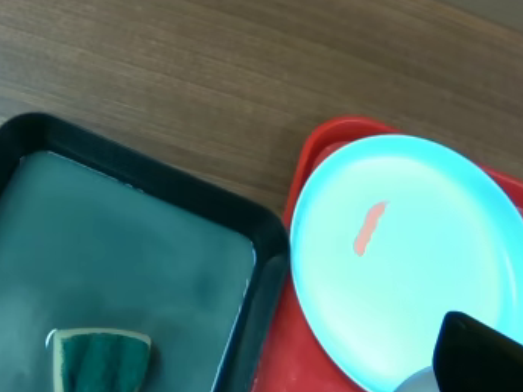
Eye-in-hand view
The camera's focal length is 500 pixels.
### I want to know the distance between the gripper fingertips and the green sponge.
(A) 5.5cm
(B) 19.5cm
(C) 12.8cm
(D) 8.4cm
(B)

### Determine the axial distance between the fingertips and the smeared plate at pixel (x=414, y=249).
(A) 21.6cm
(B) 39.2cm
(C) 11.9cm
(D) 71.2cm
(A)

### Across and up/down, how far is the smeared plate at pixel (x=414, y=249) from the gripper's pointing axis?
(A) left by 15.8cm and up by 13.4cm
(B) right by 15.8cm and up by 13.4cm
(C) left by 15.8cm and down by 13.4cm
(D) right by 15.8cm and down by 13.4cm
(D)

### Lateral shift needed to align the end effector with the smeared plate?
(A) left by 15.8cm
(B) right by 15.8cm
(B)

